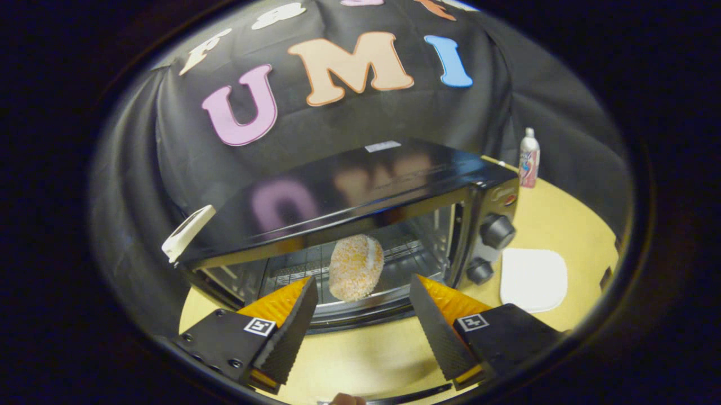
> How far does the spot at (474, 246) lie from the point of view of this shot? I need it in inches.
Roughly 5.7 in.
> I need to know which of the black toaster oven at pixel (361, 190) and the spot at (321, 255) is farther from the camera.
The spot at (321, 255).
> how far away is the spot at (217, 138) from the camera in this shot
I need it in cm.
Roughly 43.8 cm.
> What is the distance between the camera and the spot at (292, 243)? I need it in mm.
Roughly 110 mm.
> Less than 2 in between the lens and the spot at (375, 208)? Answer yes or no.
No.
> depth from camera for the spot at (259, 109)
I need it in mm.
Roughly 430 mm.
